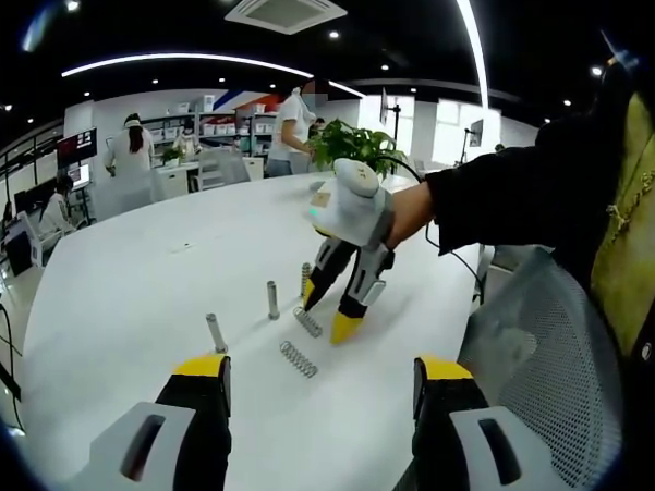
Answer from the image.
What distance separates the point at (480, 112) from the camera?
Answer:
about 364.6 centimetres
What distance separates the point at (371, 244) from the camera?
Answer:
about 22.9 centimetres
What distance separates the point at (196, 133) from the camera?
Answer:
about 410.7 centimetres
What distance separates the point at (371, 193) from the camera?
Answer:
about 19.0 centimetres
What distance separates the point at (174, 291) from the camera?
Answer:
about 33.5 centimetres
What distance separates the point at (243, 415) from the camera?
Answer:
about 17.3 centimetres
